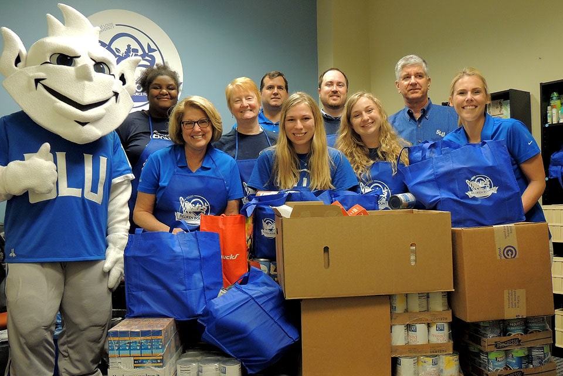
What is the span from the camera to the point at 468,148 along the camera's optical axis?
2.11 meters

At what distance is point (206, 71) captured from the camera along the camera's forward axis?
15.4 feet

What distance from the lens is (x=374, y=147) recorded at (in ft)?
8.89

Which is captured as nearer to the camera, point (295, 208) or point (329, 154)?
point (295, 208)

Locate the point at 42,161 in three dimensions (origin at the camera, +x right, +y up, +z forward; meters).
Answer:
(-0.96, 0.11, 1.94)

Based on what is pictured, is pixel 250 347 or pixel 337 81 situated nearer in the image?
pixel 250 347

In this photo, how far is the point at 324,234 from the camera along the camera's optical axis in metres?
1.91

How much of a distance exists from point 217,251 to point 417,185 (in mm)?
954

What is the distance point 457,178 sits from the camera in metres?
2.09

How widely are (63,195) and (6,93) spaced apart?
2389 mm

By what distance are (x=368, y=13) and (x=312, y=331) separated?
4615mm

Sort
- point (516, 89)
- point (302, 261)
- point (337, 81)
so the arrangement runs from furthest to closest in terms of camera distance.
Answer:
point (516, 89), point (337, 81), point (302, 261)

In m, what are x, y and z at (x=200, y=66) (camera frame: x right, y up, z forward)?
(-0.78, 1.18, 4.66)

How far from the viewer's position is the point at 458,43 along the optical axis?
187 inches

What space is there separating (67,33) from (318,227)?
1.40 m

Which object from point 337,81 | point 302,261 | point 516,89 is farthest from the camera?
point 516,89

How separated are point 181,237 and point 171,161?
1.93ft

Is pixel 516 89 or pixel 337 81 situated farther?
pixel 516 89

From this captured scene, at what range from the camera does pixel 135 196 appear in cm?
279

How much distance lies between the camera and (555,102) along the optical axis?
3811 mm

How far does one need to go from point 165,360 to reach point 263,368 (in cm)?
41

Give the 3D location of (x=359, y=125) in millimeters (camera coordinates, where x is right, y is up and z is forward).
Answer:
(435, 349, 2691)

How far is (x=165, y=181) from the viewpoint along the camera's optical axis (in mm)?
2455
